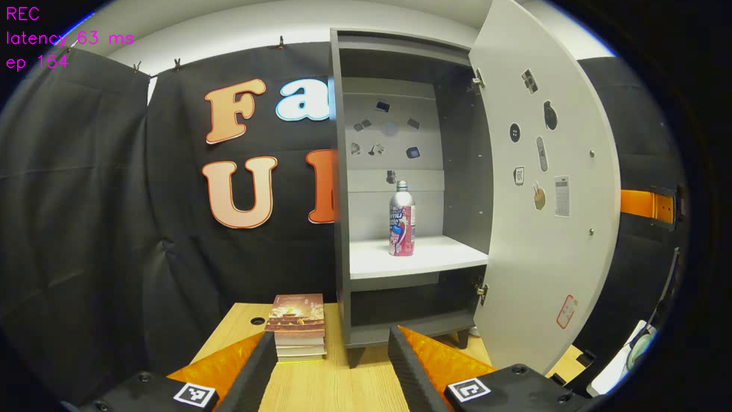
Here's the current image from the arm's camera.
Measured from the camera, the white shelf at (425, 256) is five hundred fifty-three millimetres away.
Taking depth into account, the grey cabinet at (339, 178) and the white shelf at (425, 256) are three hundred two millimetres apart.
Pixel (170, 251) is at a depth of seven hundred twenty-seven millimetres.
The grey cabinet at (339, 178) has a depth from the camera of four hundred twenty-one millimetres.
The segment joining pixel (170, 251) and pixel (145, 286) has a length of two hundred twelve millimetres.
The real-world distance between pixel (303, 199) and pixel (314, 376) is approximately six hundred eighty-one millimetres.
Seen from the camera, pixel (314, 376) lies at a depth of four hundred fifty-three millimetres.
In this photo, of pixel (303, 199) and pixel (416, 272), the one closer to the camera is pixel (416, 272).
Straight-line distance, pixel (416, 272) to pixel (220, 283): eight hundred fifty-eight millimetres.
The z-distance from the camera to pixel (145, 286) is five hundred sixty-eight millimetres.
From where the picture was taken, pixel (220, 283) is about eight hundred forty-five millimetres away.
